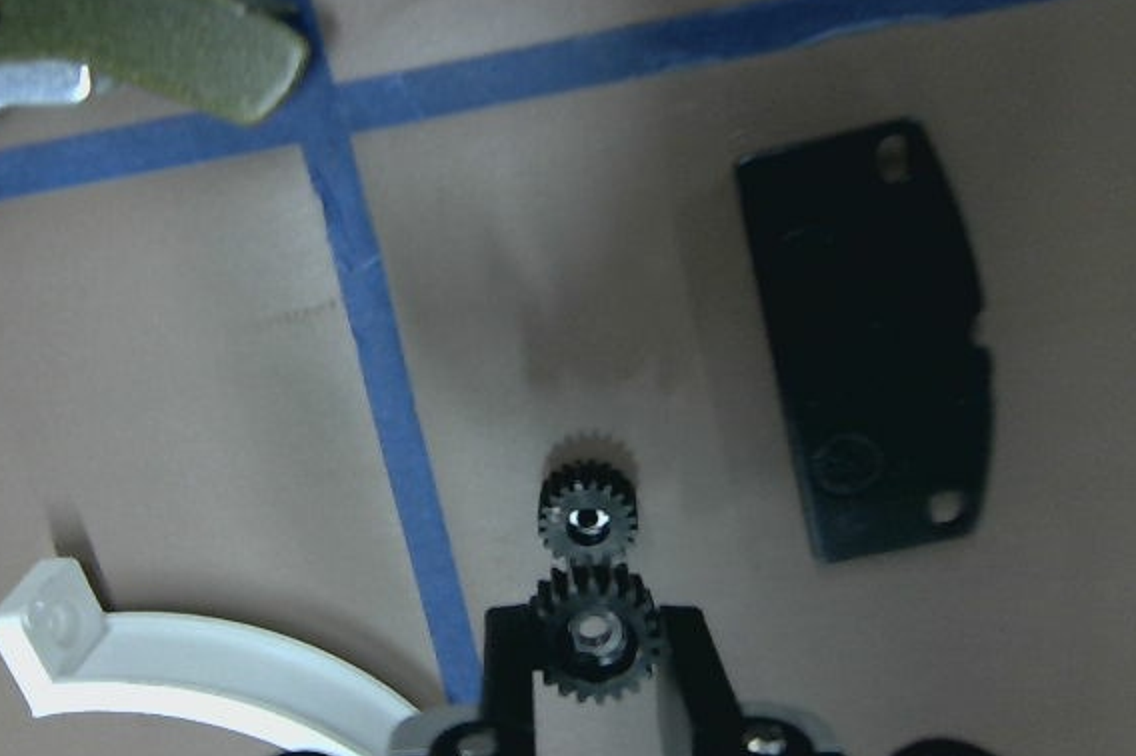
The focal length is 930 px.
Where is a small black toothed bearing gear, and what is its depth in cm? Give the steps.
Position in the image: (599, 617)
Edges: (588, 566), (609, 694)
Size in pixels = sqrt((609 - 588)^2 + (694 - 566)^2) = 130 px
Real size: about 2.1 cm
Depth = focal length * real size / size in pixels = 930 * 2.1 / 130 = 15.0 cm
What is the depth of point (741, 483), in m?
0.20
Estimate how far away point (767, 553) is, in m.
0.21
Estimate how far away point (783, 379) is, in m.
0.18
